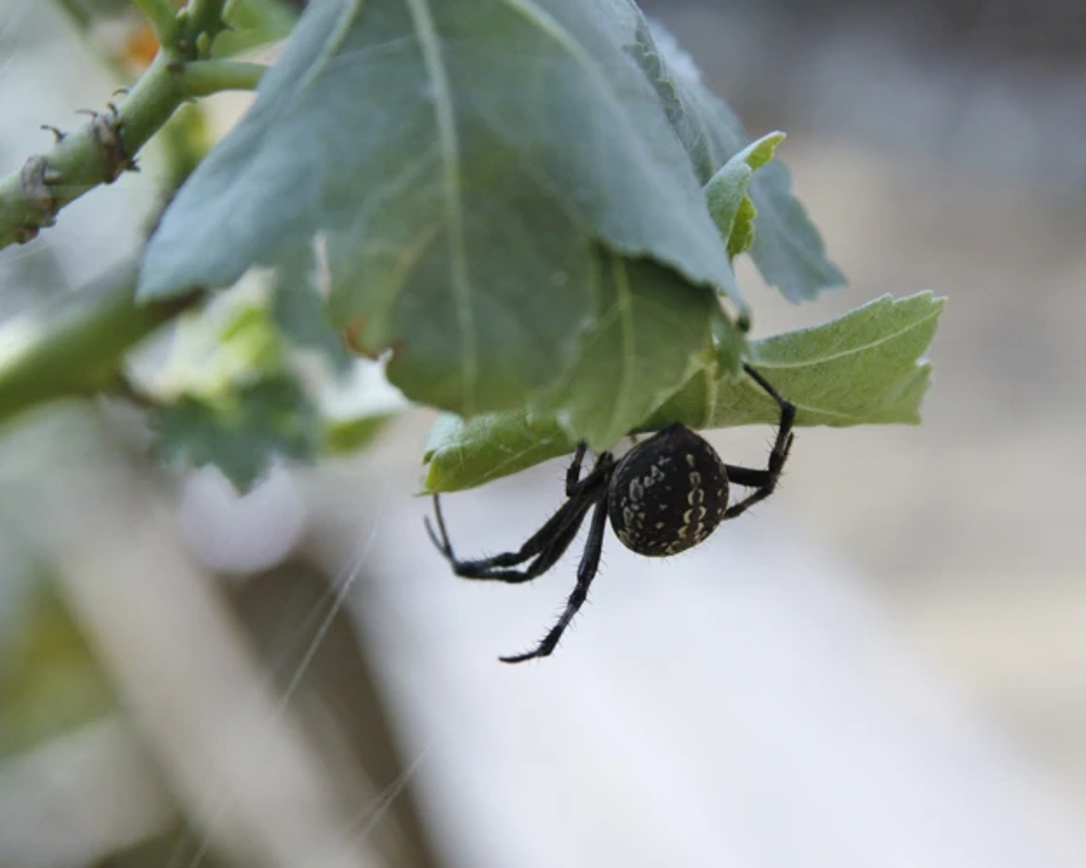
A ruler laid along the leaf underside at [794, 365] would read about 3.9 cm.
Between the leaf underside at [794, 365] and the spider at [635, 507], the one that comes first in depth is the leaf underside.
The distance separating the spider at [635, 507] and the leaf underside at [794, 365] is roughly 5.3 cm.
